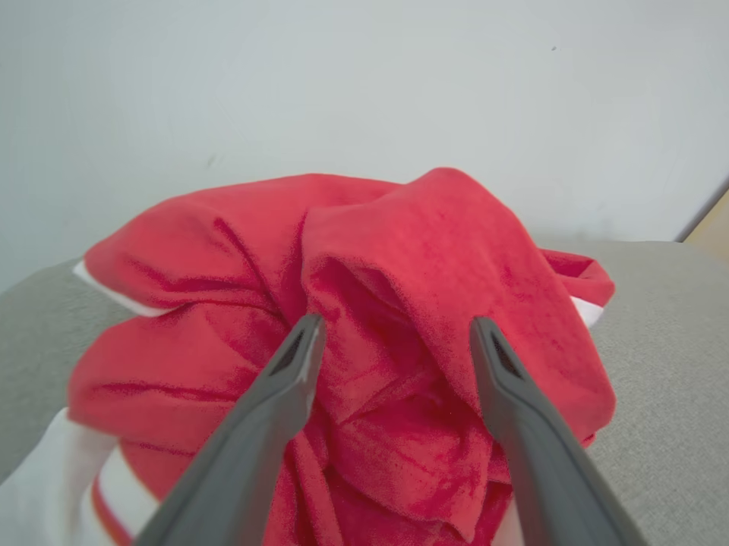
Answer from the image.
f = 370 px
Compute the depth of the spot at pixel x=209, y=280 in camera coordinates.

Around 5.4 inches

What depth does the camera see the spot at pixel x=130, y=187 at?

Around 14.0 inches

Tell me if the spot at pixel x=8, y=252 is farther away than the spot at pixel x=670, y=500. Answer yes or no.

Yes

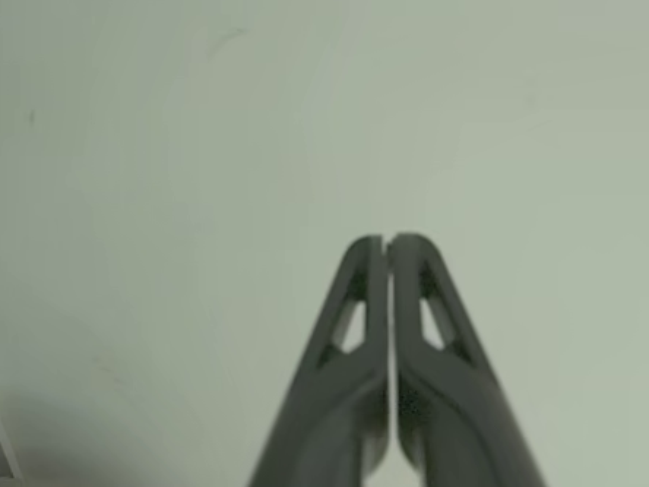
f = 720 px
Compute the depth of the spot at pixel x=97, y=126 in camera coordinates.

Around 24.4 inches

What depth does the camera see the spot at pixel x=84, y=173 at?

Around 25.6 inches

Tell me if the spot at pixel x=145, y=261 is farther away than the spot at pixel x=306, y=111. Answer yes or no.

Yes

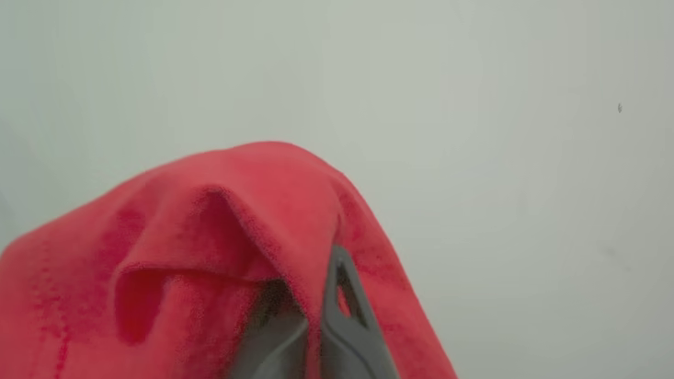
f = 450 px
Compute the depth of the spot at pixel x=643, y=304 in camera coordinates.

Around 19.4 inches

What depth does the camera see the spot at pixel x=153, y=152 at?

Around 28.1 inches

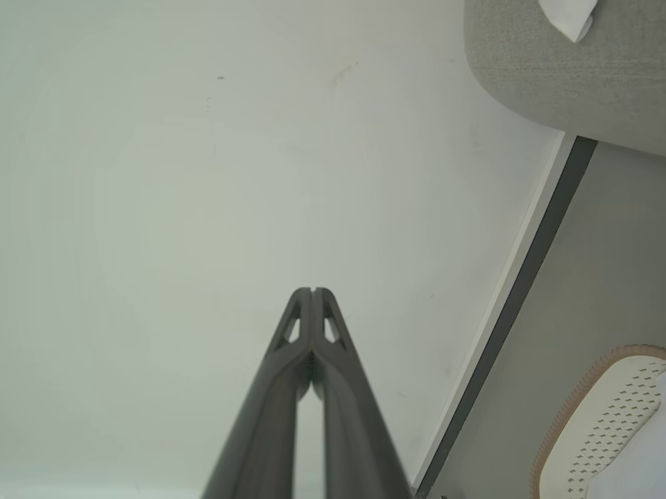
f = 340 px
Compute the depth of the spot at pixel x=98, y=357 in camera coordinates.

Around 25.6 inches

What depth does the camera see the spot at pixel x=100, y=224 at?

Around 21.2 inches

